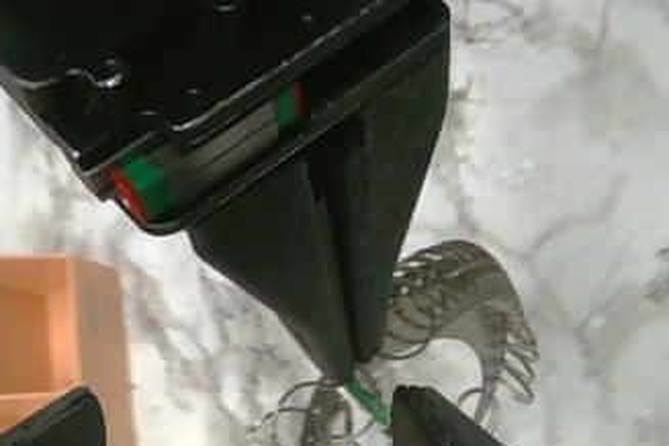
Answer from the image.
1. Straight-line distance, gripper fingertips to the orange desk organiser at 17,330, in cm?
38.0 cm
